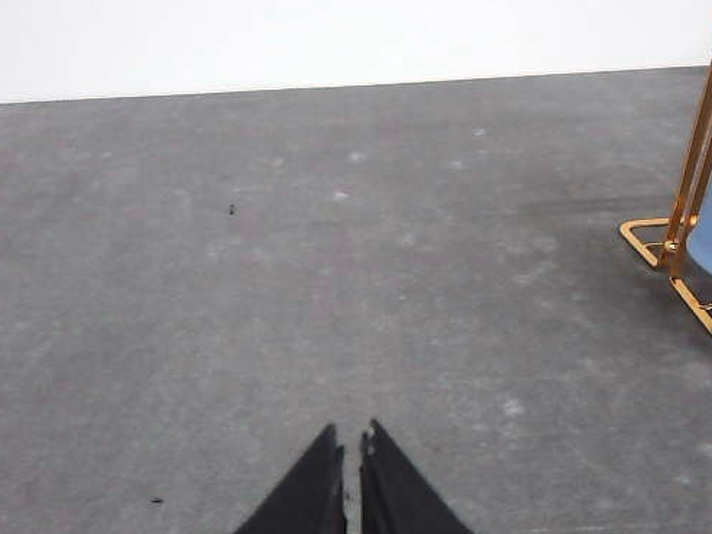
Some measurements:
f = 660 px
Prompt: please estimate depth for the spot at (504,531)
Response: I'd say 23.4 centimeters.

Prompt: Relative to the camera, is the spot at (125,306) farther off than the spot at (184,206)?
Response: no

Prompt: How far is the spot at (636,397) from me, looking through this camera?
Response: Roughly 29.0 centimeters.

